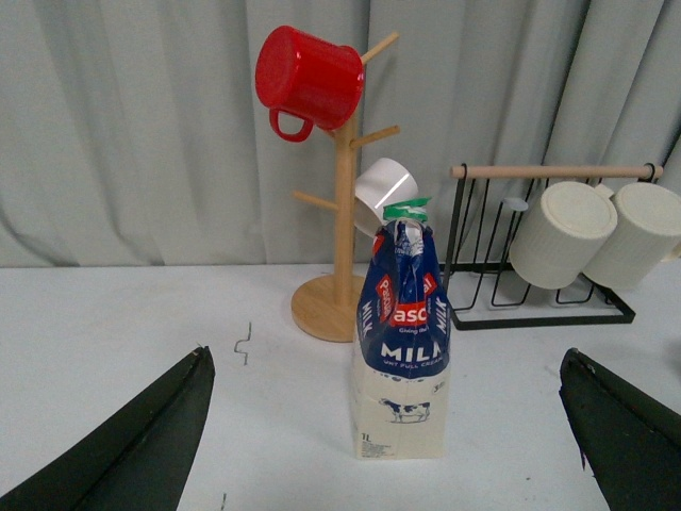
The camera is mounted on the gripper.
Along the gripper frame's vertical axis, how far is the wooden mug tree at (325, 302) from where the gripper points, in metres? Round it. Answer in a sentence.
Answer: You'd move 0.23 metres down.
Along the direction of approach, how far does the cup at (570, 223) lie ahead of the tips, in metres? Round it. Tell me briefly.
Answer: Looks like 0.30 metres.
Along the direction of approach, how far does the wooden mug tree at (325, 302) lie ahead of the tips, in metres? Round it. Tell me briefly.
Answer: Looks like 0.35 metres.
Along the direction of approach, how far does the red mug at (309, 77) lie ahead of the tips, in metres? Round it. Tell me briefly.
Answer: Looks like 0.28 metres.
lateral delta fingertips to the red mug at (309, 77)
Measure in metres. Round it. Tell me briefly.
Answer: 0.03 metres left, approximately.
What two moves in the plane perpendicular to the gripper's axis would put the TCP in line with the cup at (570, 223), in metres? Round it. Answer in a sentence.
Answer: It's 0.21 metres right and 0.10 metres down.
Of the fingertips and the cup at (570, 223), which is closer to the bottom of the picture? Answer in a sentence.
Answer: The fingertips are closer to the bottom edge than the cup at (570, 223).
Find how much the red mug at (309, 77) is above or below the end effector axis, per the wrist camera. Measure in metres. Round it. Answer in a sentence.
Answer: Move 0.03 metres up.
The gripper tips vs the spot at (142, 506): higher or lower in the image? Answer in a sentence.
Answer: In the image, the gripper tips appear higher than the spot at (142, 506).
